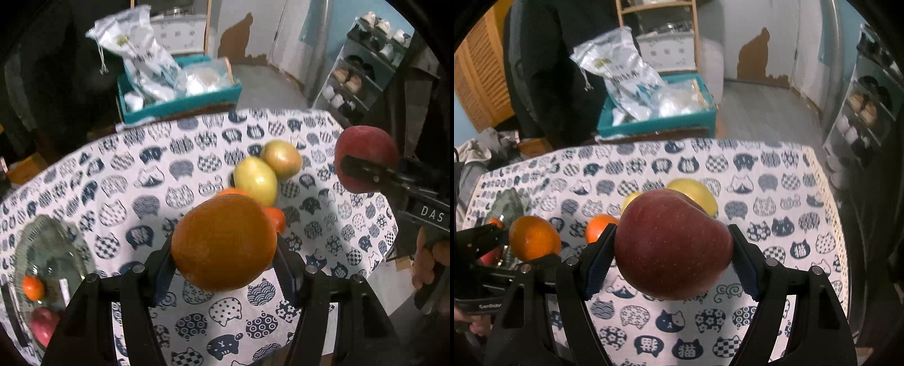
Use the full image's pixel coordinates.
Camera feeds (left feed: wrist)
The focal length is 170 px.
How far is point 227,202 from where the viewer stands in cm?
8.9

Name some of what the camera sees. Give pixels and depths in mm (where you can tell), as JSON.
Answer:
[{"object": "red apple", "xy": [43, 324]}, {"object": "small orange", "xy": [277, 218]}, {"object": "cat-print cloth", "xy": [140, 169], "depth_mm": 255}, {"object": "teal box", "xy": [180, 104], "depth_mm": 398}, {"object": "glass plate", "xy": [53, 242]}, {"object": "shoe rack", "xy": [366, 76]}]

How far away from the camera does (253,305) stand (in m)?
0.19

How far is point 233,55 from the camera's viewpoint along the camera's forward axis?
1279 millimetres

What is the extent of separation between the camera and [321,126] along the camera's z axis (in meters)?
0.38

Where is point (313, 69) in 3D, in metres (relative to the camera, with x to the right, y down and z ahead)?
(0.733, -0.985, 1.003)

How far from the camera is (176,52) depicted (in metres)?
0.50

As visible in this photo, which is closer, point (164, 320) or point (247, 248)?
point (247, 248)

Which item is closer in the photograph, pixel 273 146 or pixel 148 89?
pixel 273 146

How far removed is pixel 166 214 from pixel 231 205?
17.3 cm

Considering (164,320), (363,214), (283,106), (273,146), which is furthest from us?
(283,106)

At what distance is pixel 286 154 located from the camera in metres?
0.26

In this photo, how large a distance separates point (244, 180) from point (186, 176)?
3.75 inches

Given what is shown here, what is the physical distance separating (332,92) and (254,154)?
40.06 inches

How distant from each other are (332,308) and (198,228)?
257 mm

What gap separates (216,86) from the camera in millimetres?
453

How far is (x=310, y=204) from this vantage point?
0.950ft

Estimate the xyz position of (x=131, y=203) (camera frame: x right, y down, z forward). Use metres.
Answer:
(-0.133, 0.019, 0.223)
